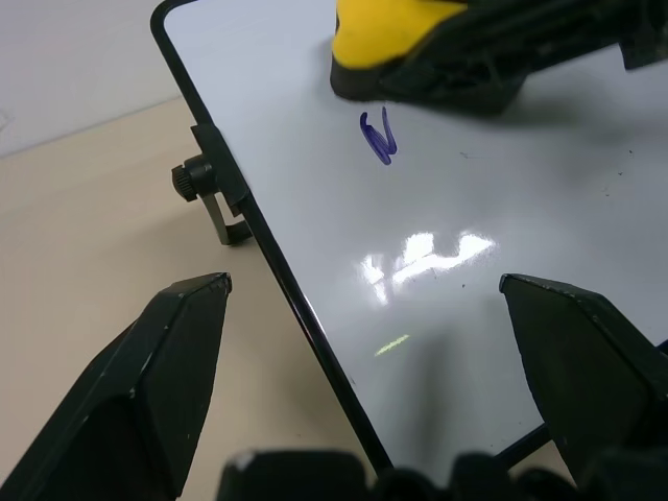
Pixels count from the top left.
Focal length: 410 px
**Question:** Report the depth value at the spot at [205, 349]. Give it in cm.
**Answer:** around 8.5 centimetres

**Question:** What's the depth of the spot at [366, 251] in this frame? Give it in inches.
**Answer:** around 5.3 inches

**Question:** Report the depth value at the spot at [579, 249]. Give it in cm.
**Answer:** around 14.0 centimetres

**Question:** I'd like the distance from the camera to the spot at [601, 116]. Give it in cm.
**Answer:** around 15.8 centimetres

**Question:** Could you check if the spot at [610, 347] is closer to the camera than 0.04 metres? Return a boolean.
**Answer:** false

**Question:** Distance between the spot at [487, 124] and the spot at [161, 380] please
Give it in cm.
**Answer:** around 14.2 centimetres

